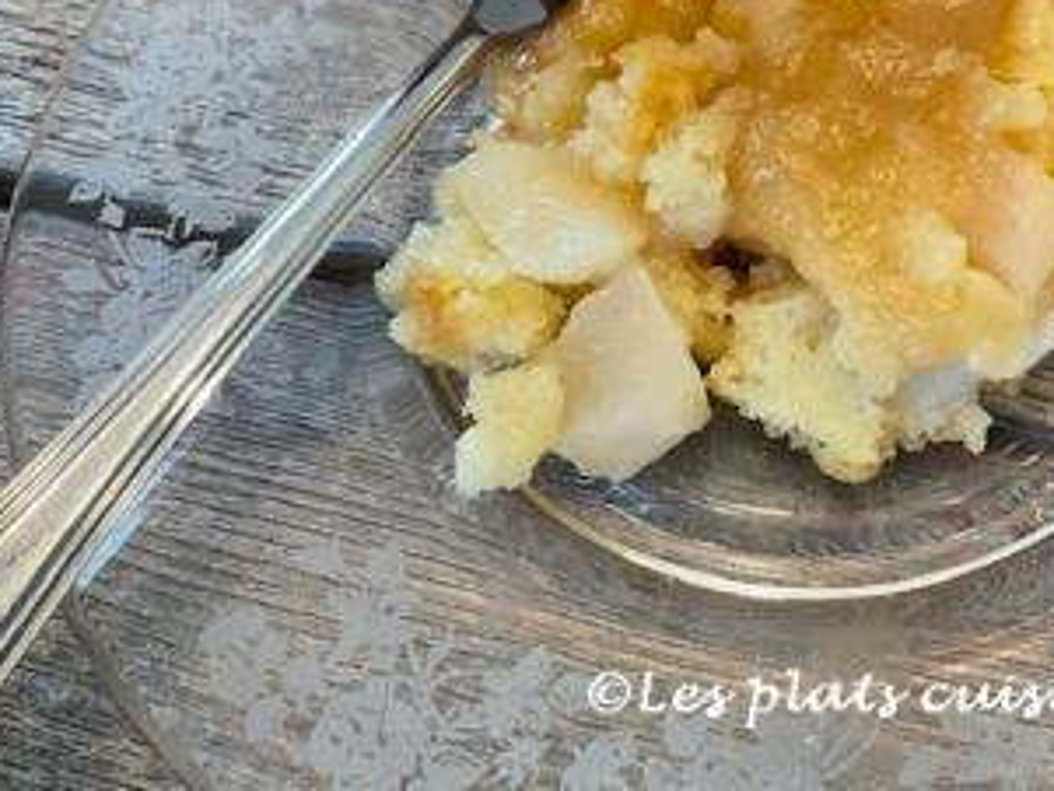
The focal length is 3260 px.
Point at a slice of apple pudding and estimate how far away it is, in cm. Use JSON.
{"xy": [842, 131], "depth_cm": 38.4}
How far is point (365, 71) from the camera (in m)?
0.426
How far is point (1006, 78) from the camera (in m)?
0.389
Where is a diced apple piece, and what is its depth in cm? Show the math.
Pixel: (625, 379)
Edge pixels: (625, 477), (632, 264)
Size in the image = √((632 - 625)² + (477 - 264)²) = 213 px
Actual size ≈ 2.5 cm
Depth = focal length × actual size / size in the image = 3260 × 2.5 / 213 = 38.3 cm
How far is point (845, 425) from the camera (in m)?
0.386
